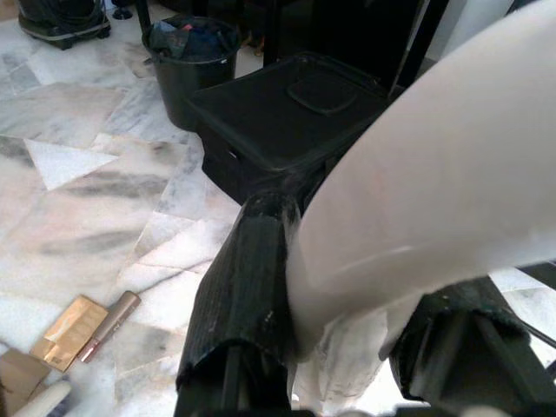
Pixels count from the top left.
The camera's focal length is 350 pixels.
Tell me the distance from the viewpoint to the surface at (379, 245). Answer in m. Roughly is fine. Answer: around 0.07 m
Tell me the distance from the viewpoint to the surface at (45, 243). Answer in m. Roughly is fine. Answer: around 0.87 m
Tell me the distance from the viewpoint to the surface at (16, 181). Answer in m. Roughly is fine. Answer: around 0.99 m
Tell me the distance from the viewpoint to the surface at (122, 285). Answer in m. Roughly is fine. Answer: around 0.82 m
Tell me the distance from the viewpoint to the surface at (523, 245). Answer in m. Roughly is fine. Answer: around 0.06 m
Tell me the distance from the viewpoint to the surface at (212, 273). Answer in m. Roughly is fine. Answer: around 0.07 m
